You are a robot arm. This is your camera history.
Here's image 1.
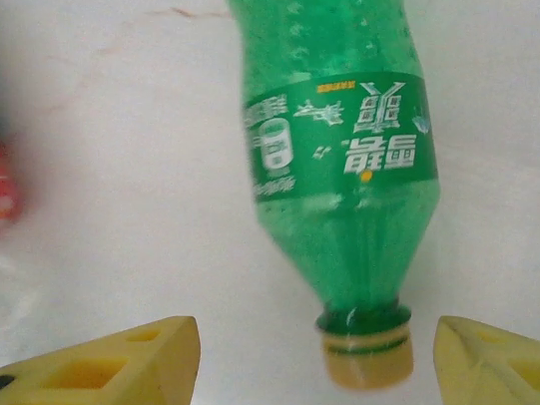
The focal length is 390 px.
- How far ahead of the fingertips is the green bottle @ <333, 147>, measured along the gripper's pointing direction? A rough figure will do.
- 3 cm
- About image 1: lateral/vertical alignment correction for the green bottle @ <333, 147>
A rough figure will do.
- 0 cm right, 4 cm up
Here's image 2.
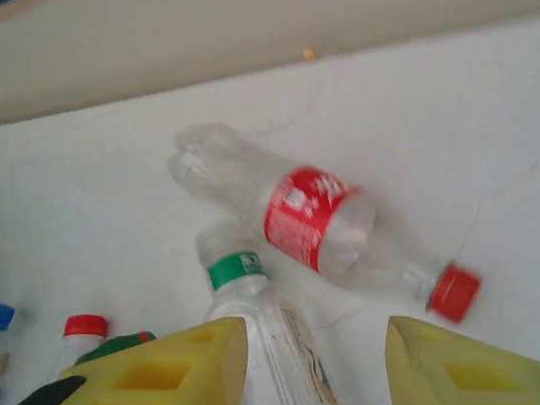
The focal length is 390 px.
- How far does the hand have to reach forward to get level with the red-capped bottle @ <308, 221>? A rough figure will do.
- 13 cm
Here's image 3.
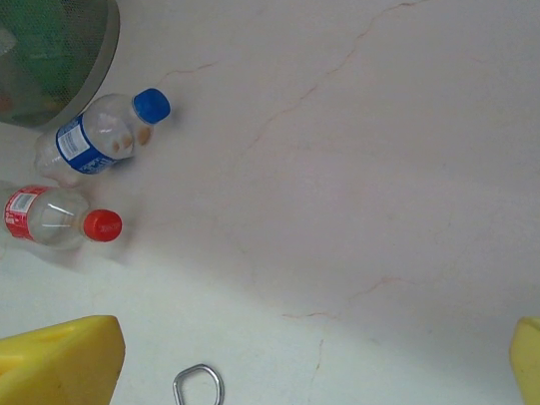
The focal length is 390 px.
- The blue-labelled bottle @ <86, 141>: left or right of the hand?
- left
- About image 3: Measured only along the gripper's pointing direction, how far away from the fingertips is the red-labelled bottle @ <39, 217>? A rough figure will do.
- 25 cm
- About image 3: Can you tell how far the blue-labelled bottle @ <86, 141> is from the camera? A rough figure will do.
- 37 cm
